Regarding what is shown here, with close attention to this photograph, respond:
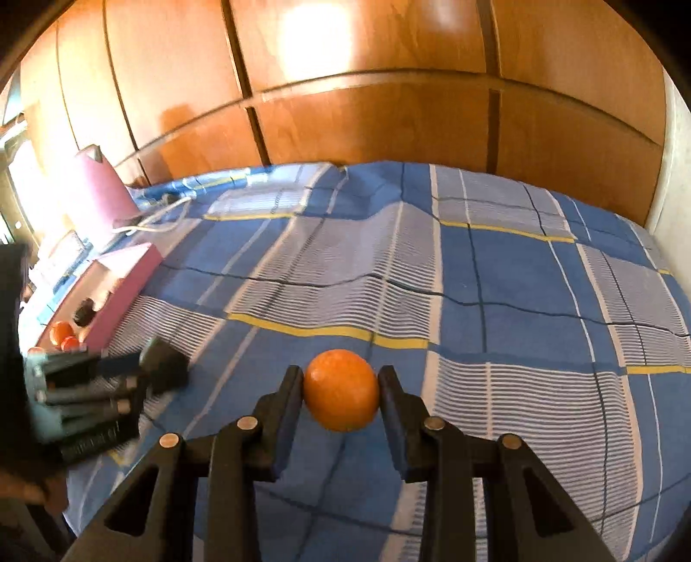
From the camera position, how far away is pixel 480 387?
0.446 ft

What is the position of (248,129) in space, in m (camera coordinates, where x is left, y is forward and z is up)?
(0.165, 0.388, 0.309)

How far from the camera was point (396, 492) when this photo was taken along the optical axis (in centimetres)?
10.2

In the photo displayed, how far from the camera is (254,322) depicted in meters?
0.20

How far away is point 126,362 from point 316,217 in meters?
0.25

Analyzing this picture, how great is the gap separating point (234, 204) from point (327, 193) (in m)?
0.15

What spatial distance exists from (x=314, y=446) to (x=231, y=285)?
17.4cm

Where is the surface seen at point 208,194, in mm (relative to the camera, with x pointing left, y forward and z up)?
(248, 429, 201)

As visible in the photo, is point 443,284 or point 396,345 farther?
point 443,284

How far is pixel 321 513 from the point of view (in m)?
0.10

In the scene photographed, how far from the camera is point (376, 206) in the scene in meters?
0.28

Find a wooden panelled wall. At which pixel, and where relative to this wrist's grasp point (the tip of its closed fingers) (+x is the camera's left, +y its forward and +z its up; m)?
[389, 108], offset (-0.072, 0.183, 0.320)

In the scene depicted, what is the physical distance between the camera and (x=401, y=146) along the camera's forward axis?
352mm

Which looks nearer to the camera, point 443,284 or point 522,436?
point 522,436

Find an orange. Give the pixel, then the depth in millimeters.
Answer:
(340,388), 95 millimeters

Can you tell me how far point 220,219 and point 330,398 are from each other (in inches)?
13.45

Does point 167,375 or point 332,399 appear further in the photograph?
point 167,375

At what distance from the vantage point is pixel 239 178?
1.475ft

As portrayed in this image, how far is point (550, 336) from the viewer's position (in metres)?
0.15
